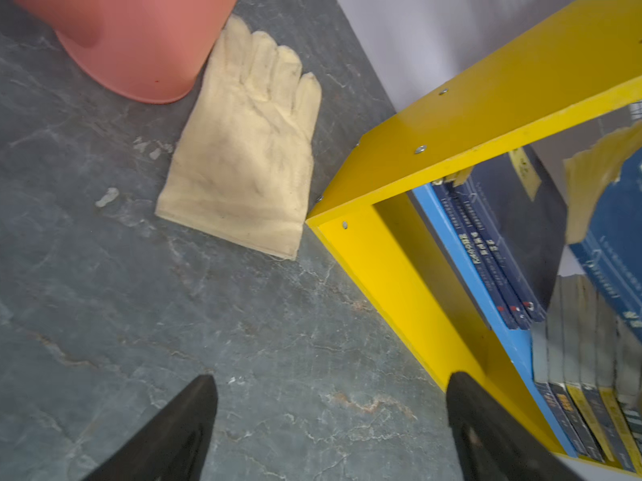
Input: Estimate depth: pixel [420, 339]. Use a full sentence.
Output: Looking through the camera, pixel [420, 339] is about 41.0 centimetres away.
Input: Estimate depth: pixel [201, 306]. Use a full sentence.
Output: Looking through the camera, pixel [201, 306] is about 22.3 centimetres away.
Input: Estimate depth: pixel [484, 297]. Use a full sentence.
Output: Looking through the camera, pixel [484, 297] is about 26.5 centimetres away.
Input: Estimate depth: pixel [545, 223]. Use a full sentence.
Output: Looking through the camera, pixel [545, 223] is about 28.6 centimetres away.
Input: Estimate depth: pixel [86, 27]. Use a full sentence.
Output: Looking through the camera, pixel [86, 27] is about 16.5 centimetres away.
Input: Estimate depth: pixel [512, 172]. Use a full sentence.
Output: Looking through the camera, pixel [512, 172] is about 25.8 centimetres away.
